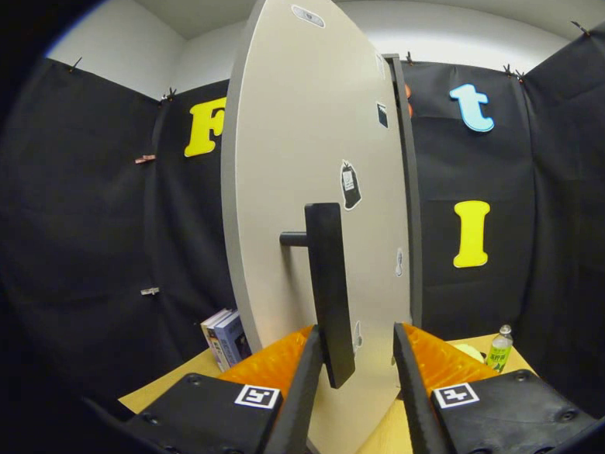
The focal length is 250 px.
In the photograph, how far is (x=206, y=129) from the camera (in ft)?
3.240

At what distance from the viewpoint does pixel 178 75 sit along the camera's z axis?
113.8 cm

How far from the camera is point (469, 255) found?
2.714 feet

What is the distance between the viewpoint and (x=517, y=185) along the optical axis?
731 millimetres

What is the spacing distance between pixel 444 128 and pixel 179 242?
1.222 metres

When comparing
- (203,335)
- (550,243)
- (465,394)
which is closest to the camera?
(465,394)

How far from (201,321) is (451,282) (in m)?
1.082

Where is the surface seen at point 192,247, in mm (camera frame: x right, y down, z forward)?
(-469, 98, 1004)

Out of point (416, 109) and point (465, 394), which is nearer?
point (465, 394)

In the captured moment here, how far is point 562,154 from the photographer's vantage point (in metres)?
0.525

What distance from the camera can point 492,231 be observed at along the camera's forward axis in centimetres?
79.0

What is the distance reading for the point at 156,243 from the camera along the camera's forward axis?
3.328 ft

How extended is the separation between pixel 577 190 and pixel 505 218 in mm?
342

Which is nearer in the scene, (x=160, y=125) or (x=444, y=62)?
(x=444, y=62)

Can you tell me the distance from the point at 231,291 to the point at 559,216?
1.346 m

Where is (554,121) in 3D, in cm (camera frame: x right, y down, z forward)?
(94.4, -48.5, 52.9)

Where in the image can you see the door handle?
(329, 289)

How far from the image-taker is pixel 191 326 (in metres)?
1.008
